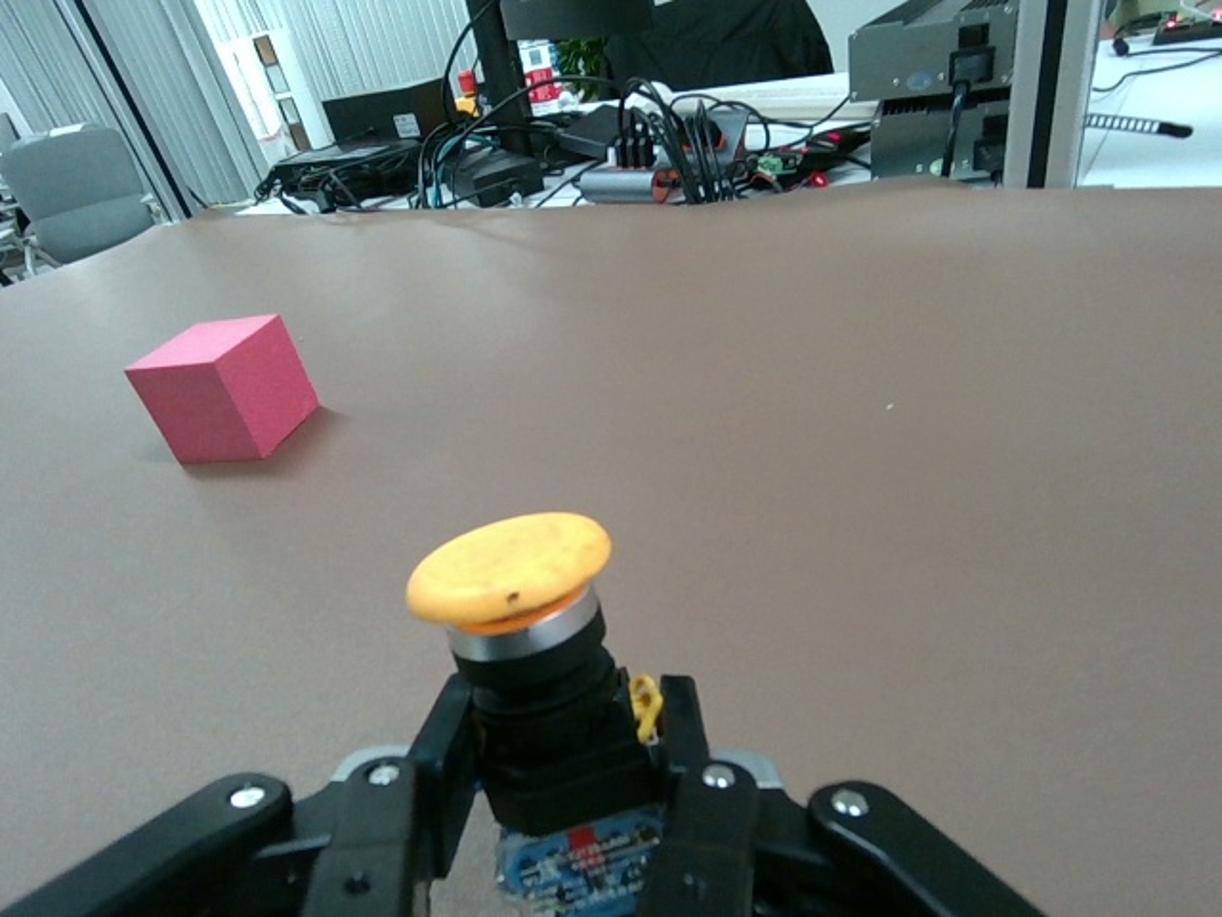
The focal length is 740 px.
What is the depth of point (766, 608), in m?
0.239
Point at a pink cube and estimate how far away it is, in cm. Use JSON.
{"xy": [226, 390], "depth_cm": 37.3}
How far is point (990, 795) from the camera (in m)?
0.175
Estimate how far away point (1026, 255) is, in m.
0.425
